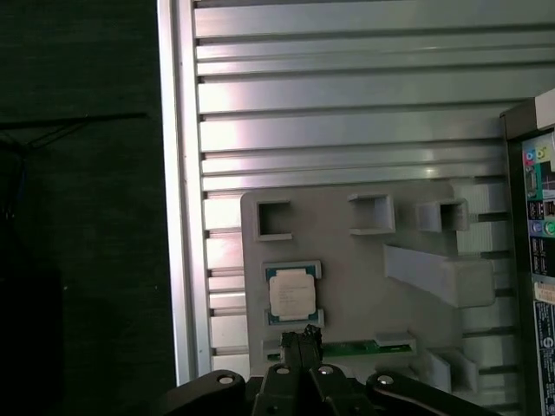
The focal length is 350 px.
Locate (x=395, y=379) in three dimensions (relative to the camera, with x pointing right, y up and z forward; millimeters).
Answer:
(39, -54, 110)

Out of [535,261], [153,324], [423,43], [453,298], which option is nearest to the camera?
[453,298]

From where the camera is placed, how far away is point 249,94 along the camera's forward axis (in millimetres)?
354

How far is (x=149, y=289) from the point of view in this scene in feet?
3.854

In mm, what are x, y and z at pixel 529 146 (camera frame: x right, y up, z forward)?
(246, 65, 330)

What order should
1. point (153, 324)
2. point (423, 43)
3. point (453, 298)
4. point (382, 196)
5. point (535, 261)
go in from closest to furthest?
point (453, 298)
point (382, 196)
point (535, 261)
point (423, 43)
point (153, 324)

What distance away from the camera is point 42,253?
1.177 meters

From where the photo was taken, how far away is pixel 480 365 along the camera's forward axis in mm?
354

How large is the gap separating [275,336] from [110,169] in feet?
3.473

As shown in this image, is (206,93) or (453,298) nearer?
(453,298)

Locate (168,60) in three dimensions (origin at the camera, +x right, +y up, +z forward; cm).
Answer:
(-11.1, 15.7, 35.0)

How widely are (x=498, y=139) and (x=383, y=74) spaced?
0.455 ft

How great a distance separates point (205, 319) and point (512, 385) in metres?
0.327

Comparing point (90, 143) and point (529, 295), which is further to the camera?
point (90, 143)

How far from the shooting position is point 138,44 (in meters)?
1.190

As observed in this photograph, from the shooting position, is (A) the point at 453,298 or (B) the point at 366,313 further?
(B) the point at 366,313

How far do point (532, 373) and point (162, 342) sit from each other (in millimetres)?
1091

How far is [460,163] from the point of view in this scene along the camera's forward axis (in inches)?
14.06

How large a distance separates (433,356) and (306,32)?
13.82 inches

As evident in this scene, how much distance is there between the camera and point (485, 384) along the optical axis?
355 mm

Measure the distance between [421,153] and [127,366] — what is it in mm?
1202

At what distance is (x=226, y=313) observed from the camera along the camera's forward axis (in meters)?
0.351

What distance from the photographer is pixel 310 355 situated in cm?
13.7
